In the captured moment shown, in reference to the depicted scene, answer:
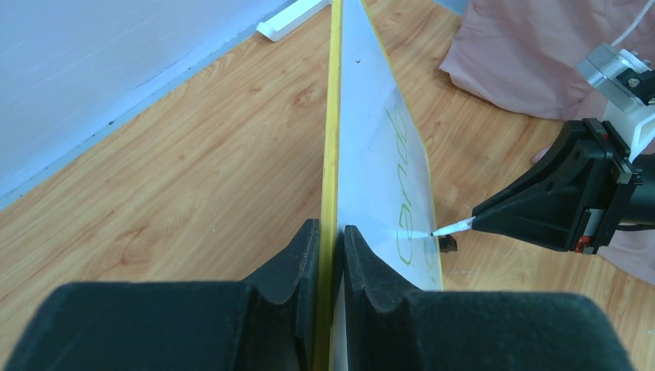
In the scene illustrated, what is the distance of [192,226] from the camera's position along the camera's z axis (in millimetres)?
395

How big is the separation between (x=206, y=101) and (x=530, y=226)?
0.434 m

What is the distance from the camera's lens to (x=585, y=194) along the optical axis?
0.834 ft

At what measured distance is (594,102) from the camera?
0.464 meters

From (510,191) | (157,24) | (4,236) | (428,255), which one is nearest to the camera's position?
(510,191)

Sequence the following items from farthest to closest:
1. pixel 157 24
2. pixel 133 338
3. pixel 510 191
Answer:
pixel 157 24 → pixel 510 191 → pixel 133 338

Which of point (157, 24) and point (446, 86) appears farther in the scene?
point (446, 86)

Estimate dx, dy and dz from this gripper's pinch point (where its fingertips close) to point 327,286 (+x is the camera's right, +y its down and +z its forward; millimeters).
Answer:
(-1, 16, -31)

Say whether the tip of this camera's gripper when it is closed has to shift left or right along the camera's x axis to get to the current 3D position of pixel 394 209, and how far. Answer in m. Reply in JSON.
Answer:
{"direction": "right", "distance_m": 0.045}

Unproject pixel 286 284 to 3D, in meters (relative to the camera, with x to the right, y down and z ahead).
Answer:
(-0.011, 0.023, 0.079)

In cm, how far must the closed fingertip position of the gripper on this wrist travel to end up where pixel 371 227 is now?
4.5

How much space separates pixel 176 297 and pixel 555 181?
12.01 inches

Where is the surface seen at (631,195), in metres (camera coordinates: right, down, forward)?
(0.214, 0.004, 0.236)

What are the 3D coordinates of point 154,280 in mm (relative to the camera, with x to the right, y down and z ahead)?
(-196, 100, 363)

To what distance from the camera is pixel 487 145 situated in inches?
19.52

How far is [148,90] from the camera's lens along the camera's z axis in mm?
478

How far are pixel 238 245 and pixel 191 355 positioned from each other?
377mm

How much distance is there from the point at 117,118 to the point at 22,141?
0.105 m

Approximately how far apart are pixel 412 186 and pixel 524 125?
0.312 meters

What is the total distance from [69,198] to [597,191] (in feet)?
1.760

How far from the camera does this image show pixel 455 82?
52.3 cm

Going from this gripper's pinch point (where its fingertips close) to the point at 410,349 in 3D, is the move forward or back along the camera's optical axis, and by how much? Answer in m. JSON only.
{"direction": "back", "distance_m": 0.114}

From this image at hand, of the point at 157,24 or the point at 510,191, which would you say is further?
the point at 157,24

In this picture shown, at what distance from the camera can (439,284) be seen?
356 mm

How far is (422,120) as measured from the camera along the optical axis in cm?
50.6

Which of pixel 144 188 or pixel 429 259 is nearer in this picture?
pixel 429 259

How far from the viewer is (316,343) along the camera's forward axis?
0.106 meters
